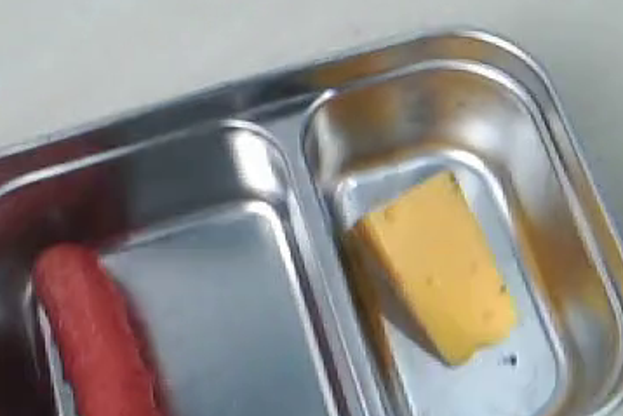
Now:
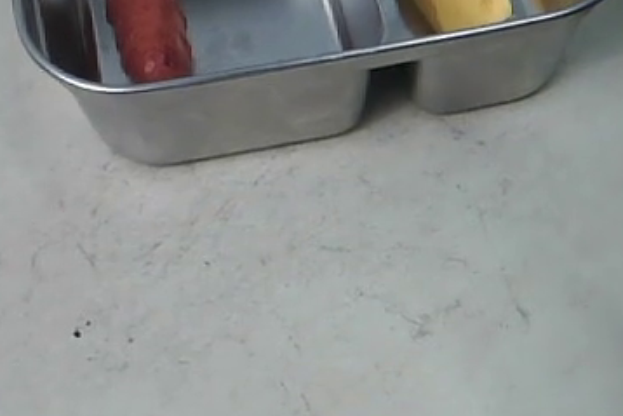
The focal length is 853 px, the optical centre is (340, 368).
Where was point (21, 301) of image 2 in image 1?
out of view
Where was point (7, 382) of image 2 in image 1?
out of view
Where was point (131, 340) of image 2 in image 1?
out of view
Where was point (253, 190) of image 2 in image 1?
out of view
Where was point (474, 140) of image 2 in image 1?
out of view
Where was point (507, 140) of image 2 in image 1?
out of view
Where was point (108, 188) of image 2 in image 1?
out of view
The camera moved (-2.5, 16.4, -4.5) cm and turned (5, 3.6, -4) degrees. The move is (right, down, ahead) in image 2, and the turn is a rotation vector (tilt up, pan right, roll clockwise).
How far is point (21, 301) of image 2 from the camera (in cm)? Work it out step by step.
Same point in image 1: out of view, so can't triangulate
Estimated depth ~ 32.3 cm
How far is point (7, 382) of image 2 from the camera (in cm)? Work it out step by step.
Same point in image 1: out of view, so can't triangulate
Estimated depth ~ 31.2 cm
